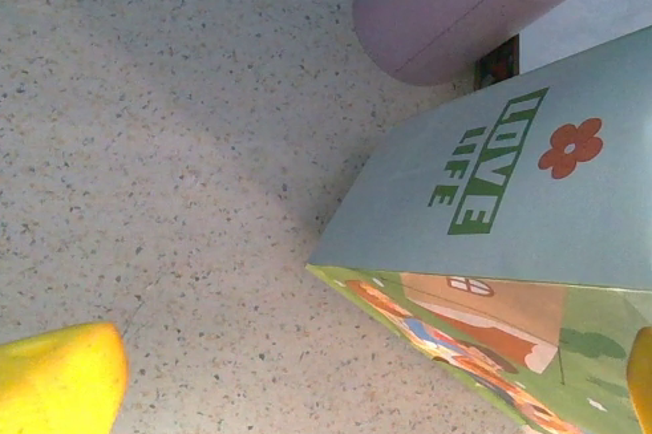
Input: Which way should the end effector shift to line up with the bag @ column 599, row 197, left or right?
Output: Right, no doubt.
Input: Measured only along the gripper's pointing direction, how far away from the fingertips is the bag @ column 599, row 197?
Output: Approximately 2.0 inches.
